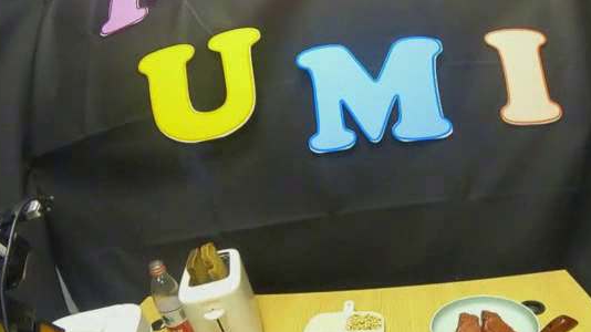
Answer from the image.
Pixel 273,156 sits 87.4 centimetres from the camera.
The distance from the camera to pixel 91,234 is 95.8 centimetres.
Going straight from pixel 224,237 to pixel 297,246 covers 19.5 centimetres.
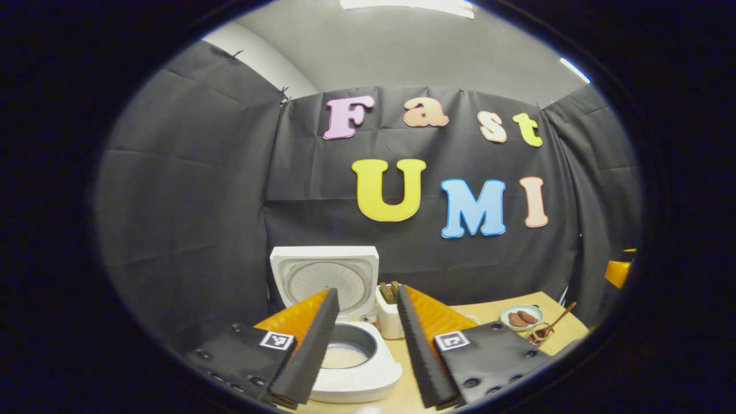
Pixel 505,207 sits 80.9 centimetres from the camera.
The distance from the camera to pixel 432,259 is 86.0 centimetres.
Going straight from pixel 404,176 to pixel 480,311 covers 86.1 centimetres.
